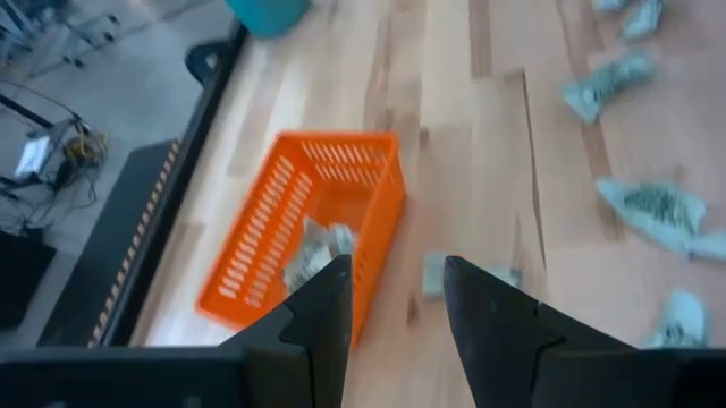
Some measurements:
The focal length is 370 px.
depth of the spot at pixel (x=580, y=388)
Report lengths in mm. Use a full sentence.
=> Along the camera's viewing axis, the spot at pixel (x=580, y=388) is 49 millimetres out.
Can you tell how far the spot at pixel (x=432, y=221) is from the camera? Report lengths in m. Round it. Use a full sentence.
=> The spot at pixel (x=432, y=221) has a depth from the camera of 0.27 metres.
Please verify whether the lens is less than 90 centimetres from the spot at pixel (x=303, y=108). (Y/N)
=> Y
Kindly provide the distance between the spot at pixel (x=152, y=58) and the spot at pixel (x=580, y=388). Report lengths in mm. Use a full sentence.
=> Measured point to point, the spot at pixel (x=152, y=58) and the spot at pixel (x=580, y=388) are 3485 millimetres apart.
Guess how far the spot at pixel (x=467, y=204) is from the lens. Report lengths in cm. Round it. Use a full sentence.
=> From where the picture was taken, the spot at pixel (x=467, y=204) is about 26 centimetres away.
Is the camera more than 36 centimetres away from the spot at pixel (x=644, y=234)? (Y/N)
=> N
